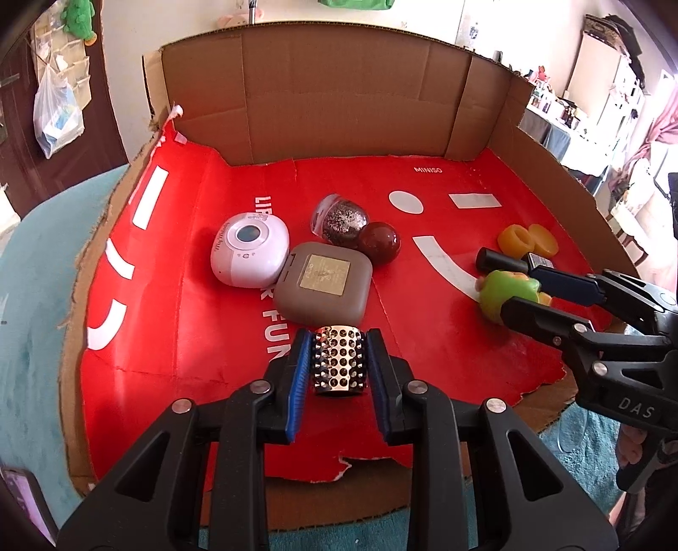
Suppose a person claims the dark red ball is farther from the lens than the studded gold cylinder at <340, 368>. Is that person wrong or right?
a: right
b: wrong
a
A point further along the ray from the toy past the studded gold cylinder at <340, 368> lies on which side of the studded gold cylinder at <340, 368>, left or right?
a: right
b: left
b
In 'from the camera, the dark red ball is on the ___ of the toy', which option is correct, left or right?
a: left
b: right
a
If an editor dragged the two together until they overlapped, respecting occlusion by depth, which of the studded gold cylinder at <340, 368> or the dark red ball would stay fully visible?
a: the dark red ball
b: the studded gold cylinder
b
